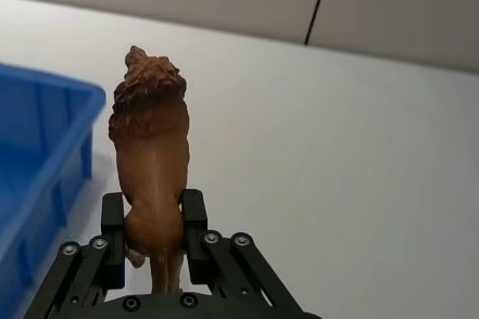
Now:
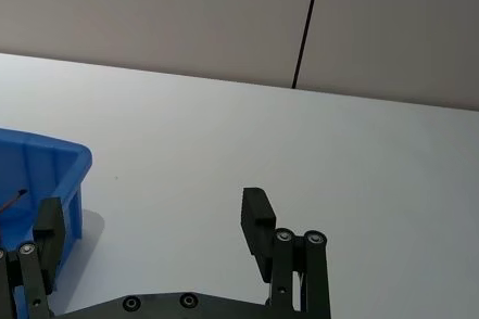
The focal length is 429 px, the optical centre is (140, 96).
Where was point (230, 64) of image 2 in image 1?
[241, 17]
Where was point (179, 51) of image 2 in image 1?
[190, 1]
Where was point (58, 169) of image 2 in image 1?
[71, 109]
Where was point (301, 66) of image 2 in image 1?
[315, 21]
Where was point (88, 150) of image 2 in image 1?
[102, 90]
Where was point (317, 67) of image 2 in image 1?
[332, 24]
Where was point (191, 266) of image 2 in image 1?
hidden
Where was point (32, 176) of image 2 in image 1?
[43, 115]
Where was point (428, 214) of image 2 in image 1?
[431, 172]
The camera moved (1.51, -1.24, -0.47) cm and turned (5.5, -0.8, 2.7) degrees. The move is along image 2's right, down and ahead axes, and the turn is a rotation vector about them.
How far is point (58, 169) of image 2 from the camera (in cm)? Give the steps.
Same point in image 1: (71, 109)
Lens distortion: small
Without the rotation = (71, 109) rotated by (-5.5, 0.8, -2.7) degrees = (78, 154)
Disparity in x = 78 - 58 = 20 px
Pixels from centre = 78 - 140 = -62 px
Depth = (focal length * move right - pixels from centre * move ahead) / disparity = (429 * 1.51 - (-62) * (-0.47)) / 20 = (647.79 - 29.14) / 20 = 618.65 / 20 = 30.9 cm
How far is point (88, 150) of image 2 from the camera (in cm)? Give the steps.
Same point in image 1: (102, 90)
Lens distortion: small
Without the rotation = (102, 90) rotated by (-5.5, 0.8, -2.7) degrees = (109, 133)
Disparity in x = 109 - 88 = 21 px
Pixels from centre = 109 - 140 = -31 px
Depth = (focal length * move right - pixels from centre * move ahead) / disparity = (429 * 1.51 - (-31) * (-0.47)) / 21 = (647.79 - 14.57) / 21 = 633.22 / 21 = 30.2 cm
